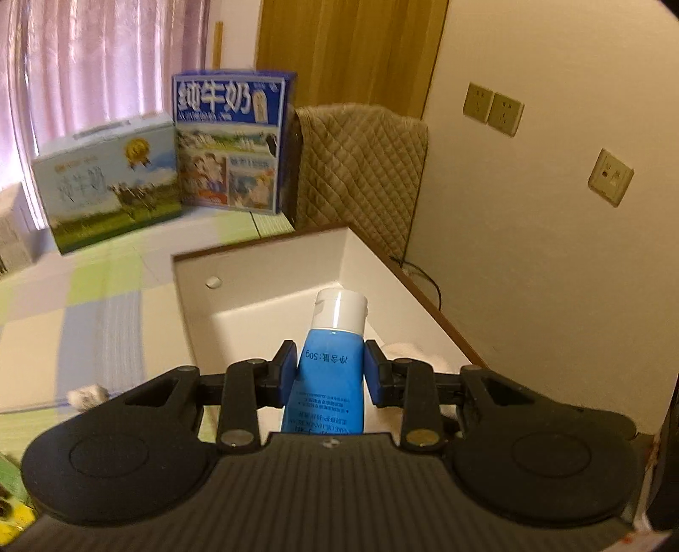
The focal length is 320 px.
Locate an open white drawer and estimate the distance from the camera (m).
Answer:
(263, 272), 0.417 m

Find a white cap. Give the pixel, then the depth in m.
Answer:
(340, 311), 0.157 m

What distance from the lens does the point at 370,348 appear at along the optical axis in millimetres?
136

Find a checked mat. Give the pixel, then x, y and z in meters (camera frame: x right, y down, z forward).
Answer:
(85, 306), at (-0.385, 0.056, 0.384)

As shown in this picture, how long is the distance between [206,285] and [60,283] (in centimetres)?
31.6

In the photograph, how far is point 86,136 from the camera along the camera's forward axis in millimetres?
394

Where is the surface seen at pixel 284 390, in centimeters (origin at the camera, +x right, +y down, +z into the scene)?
(-1.6, 4.2, 10.5)

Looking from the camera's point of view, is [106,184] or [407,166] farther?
[407,166]

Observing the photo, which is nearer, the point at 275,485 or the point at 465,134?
the point at 275,485

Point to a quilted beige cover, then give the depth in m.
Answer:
[360,170], 0.776 m

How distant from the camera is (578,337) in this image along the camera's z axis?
1.834 feet

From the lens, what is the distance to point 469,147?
0.73 m

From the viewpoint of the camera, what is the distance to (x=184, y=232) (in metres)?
0.55

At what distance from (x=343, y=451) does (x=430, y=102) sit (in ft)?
3.10

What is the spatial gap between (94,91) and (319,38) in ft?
3.62

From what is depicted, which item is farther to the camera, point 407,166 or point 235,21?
point 407,166

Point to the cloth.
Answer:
[407,352]

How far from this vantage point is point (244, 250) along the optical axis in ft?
1.24

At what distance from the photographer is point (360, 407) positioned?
0.414 feet

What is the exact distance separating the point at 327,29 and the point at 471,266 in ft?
2.32

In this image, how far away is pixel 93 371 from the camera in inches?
12.37

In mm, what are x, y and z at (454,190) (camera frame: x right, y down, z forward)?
(343, -221, 811)
